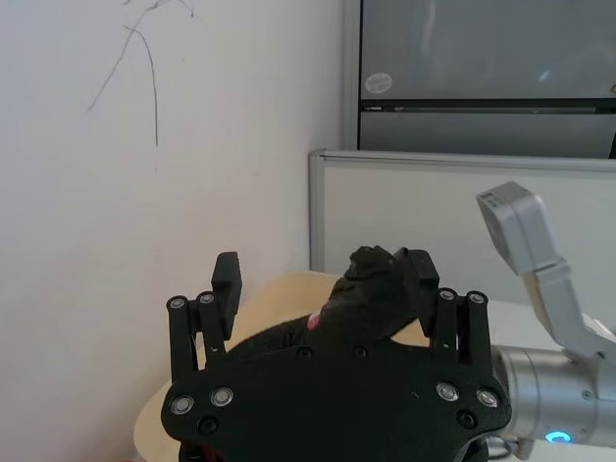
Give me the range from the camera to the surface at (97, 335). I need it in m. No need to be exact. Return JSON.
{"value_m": 0.36}
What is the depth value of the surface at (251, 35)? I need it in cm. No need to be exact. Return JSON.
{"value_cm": 54}
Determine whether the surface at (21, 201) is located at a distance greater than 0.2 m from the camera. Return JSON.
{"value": true}
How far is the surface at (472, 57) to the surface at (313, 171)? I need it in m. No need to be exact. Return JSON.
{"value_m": 0.50}
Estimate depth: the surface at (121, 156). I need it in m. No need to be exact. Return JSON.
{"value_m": 0.35}
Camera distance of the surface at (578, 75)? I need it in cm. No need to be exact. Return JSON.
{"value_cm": 90}
